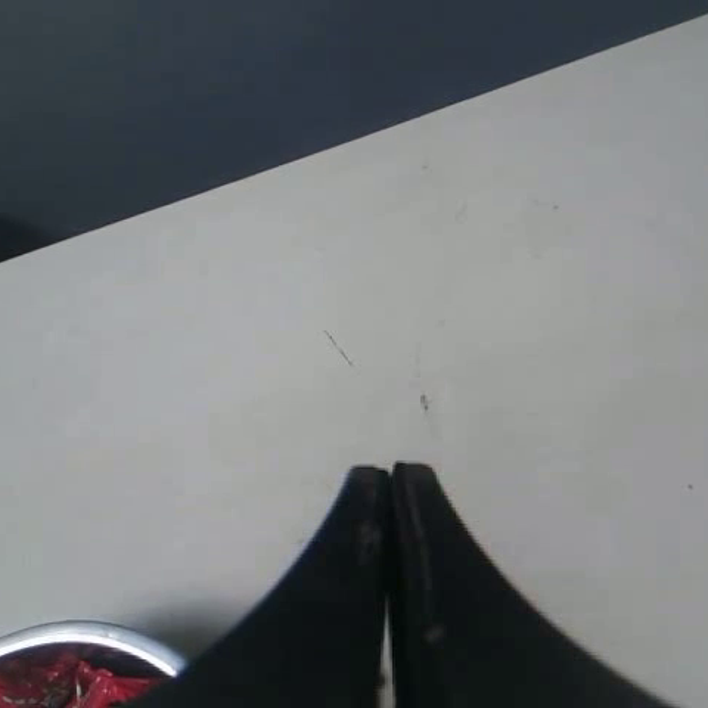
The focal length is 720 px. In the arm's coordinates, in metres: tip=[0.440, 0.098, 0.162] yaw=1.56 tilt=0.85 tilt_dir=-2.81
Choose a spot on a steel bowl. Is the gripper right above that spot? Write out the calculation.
Steel bowl: pixel (120, 649)
Spot straight below the gripper: (555, 602)
Error right in the picture ~ -0.166 m
Error up in the picture ~ -0.018 m
Picture right, in the arm's axes = (cos(yaw), sin(yaw)) = (cos(1.56), sin(1.56)) = (0.011, 1.000)
Picture up, in the arm's axes = (-sin(yaw), cos(yaw)) = (-1.000, 0.011)
Move = error right * picture right + error up * picture up = -0.166 * (0.011, 1.000) + (-0.018) * (-1.000, 0.011) = (0.016, -0.166) m
Target = tip + move = (0.440, 0.098) + (0.016, -0.166) = (0.456, -0.068) m
Distance to move = sqrt(0.016**2 + (-0.166)**2) = 0.167 m
Lined up (within 0.02 m)? 0.167 >= 0.02, so no
